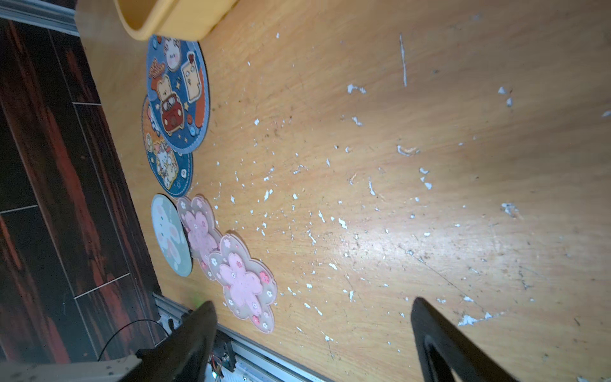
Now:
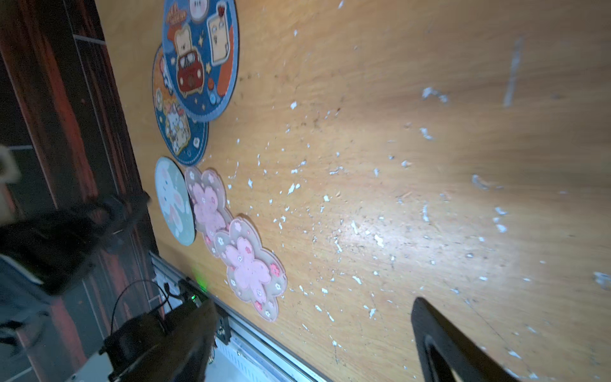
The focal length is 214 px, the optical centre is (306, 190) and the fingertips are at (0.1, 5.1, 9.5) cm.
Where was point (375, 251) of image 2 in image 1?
[342, 234]
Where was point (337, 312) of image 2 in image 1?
[323, 304]
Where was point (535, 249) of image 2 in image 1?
[456, 197]
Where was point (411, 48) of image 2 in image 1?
[333, 57]
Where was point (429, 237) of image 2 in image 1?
[379, 209]
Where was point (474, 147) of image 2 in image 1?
[392, 123]
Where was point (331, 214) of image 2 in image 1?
[301, 210]
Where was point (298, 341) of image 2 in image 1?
[295, 347]
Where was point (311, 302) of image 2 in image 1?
[300, 301]
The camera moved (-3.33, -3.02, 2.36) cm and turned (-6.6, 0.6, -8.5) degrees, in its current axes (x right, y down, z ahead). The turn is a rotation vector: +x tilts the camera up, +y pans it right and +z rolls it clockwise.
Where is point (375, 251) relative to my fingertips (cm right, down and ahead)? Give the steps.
In image 1: (342, 234)
Lens distortion: small
Corrected for the turn = (342, 234) rotated by (6.6, -0.6, 8.5) degrees = (334, 213)
Shift in x = 334 - 375 = -41 px
Pixels from centre = 334 - 306 = 28 px
Depth = (focal length * move right - pixels from centre * move ahead) / shift = (214 * (-3.33) - 28 * 2.36) / (-41) = (-712.62 - 66.08) / (-41) = -778.7 / (-41) = 19.0 cm
Right of the camera ≈ 6.2 cm
Down from the camera ≈ 5.1 cm
From the fingertips = (right, down, depth) - fingertips = (6.2, 5.1, 19.0) - (0.1, 5.1, 9.5) = (6.1, 0.0, 9.5) cm
Would closing now pinch that exact spot? no
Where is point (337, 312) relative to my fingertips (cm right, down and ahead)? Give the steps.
In image 1: (323, 304)
Lens distortion: small
Corrected for the turn = (323, 304) rotated by (6.6, -0.6, 8.5) degrees = (306, 275)
Shift in y = 275 - 312 = -37 px
Pixels from centre = 275 - 190 = 85 px
Depth = (focal length * move down - pixels from centre * move ahead) / shift = (214 * (-3.02) - 85 * 2.36) / (-37) = (-646.28 - 200.6) / (-37) = -846.88 / (-37) = 22.9 cm
Right of the camera ≈ 3.3 cm
Down from the camera ≈ 12.2 cm
From the fingertips = (right, down, depth) - fingertips = (3.3, 12.2, 22.9) - (0.1, 5.1, 9.5) = (3.2, 7.1, 13.4) cm
Would closing now pinch that exact spot? no
